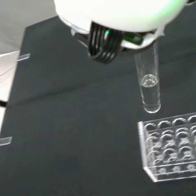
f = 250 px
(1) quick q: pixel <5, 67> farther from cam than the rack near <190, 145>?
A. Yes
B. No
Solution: A. Yes
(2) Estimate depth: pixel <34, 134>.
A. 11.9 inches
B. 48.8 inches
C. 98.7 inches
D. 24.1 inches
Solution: D. 24.1 inches
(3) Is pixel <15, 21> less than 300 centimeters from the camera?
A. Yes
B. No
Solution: A. Yes
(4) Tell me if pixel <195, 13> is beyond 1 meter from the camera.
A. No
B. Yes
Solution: A. No
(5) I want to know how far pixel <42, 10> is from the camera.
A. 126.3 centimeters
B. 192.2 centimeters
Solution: A. 126.3 centimeters
